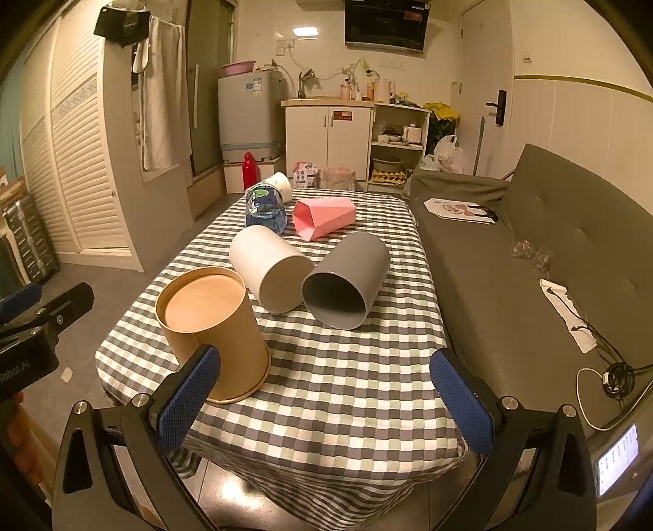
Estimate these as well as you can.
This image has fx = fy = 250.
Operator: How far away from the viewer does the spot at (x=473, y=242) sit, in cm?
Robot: 85.0
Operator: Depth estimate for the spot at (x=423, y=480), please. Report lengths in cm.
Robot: 15.3
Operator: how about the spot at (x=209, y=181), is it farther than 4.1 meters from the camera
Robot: No.
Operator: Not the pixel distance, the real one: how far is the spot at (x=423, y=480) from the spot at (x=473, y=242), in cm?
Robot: 90.0
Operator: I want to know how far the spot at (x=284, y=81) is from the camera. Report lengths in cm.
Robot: 184.7
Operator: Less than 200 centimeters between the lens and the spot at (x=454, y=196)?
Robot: Yes.
